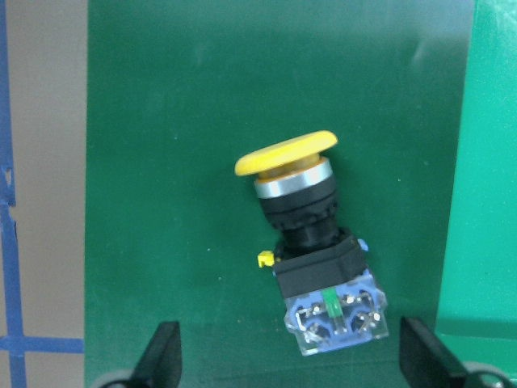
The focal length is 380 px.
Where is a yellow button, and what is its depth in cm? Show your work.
Pixel: (300, 147)
Opposite edges: (235, 170), (335, 135)
Span in pixels = sqrt((335 - 235)**2 + (170 - 135)**2) = 106 px
Real span ~ 4.1 cm
Depth = focal length * real span / span in pixels = 380 * 4.1 / 106 = 14.7 cm
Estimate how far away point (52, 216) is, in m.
0.23
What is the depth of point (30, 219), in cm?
22.7
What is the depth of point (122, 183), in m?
0.15
